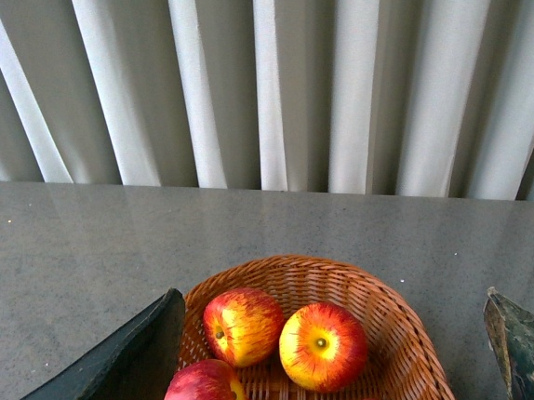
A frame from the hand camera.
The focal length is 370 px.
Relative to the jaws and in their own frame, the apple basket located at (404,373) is eight centimetres right, nineteen centimetres down and twelve centimetres forward.
